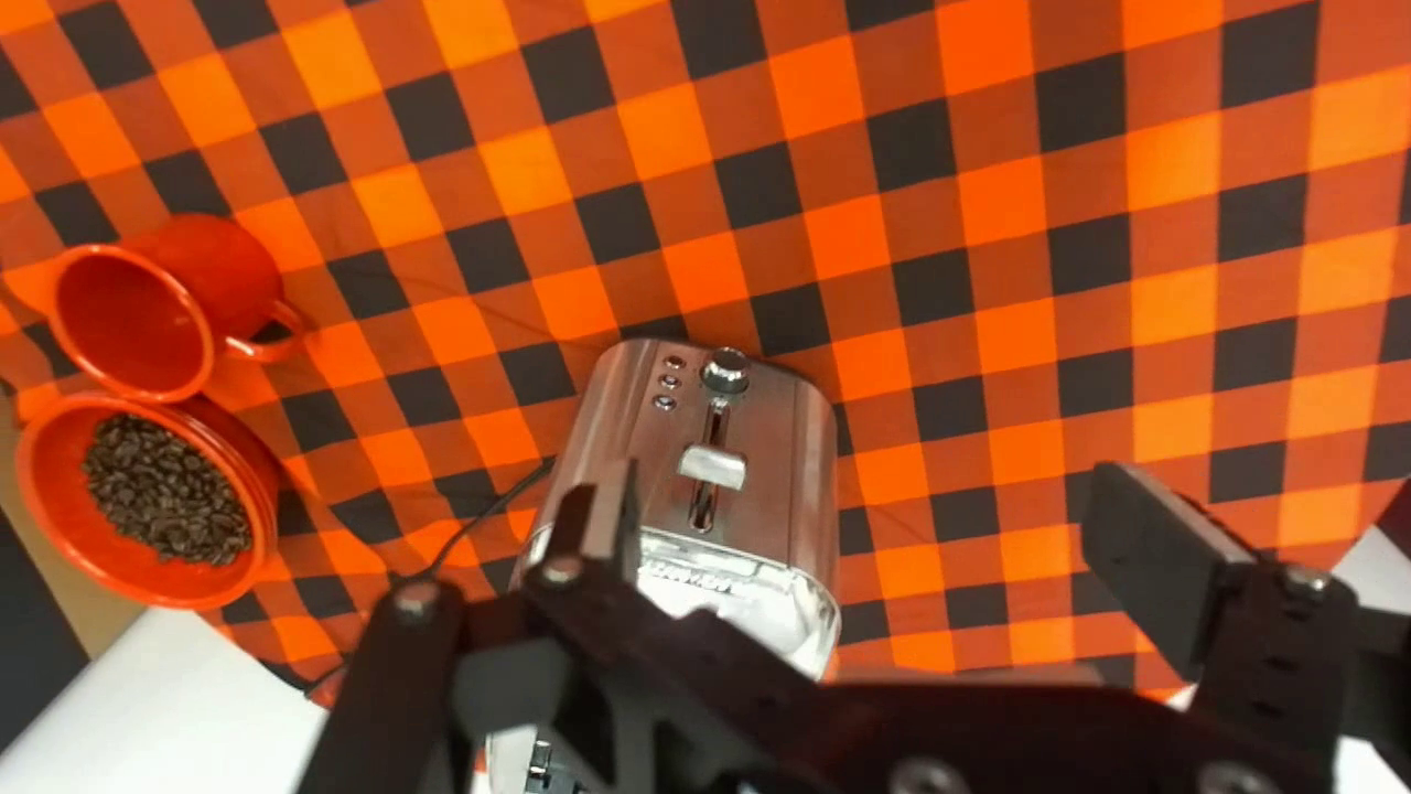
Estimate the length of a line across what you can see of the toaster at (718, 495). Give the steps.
Physical size: about 13.5 cm
Edges: (566, 446), (836, 533)
Size in the image = sqrt((836 - 566)^2 + (533 - 446)^2) = 284 px
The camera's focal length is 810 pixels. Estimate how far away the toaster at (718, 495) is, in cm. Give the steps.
Depth = focal length * physical size / size in the image = 810 * 13.5 / 284 = 38.5 cm
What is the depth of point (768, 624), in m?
0.333
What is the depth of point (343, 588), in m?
0.618
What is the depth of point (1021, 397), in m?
0.467
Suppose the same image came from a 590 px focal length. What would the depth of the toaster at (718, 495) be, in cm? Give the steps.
Depth = focal length * physical size / size in the image = 590 * 13.5 / 284 = 28.0 cm
